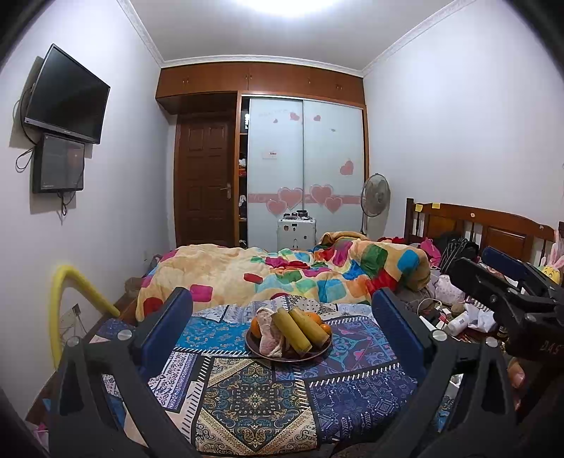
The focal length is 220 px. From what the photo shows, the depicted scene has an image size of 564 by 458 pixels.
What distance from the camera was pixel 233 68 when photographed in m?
1.990

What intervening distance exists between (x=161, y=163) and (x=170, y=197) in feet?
1.654

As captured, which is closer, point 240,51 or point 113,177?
point 113,177

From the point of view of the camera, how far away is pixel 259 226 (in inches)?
92.88

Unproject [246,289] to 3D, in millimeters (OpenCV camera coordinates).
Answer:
(-136, 235, 797)

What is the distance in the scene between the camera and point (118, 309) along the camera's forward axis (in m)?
1.278

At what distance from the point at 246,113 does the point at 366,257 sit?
205.9 cm

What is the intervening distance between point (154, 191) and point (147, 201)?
24.3 centimetres

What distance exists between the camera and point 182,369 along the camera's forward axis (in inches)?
12.98

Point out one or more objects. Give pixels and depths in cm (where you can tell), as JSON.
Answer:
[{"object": "colourful quilt", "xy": [282, 271]}, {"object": "dark round plate", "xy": [319, 350], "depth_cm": 39.6}, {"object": "patterned cloth", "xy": [254, 398], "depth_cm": 27.9}, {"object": "yellow foam-padded bar", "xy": [56, 298]}]

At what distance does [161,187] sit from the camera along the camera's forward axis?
8.016 feet

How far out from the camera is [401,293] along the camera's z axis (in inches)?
32.80

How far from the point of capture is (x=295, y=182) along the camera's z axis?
2353 millimetres

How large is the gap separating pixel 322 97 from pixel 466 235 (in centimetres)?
210.3

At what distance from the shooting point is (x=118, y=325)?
51.9cm

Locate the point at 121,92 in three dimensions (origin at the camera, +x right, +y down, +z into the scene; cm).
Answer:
(-137.6, -115.1, 118.8)

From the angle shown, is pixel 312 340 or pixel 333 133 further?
pixel 333 133

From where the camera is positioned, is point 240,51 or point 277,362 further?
point 240,51
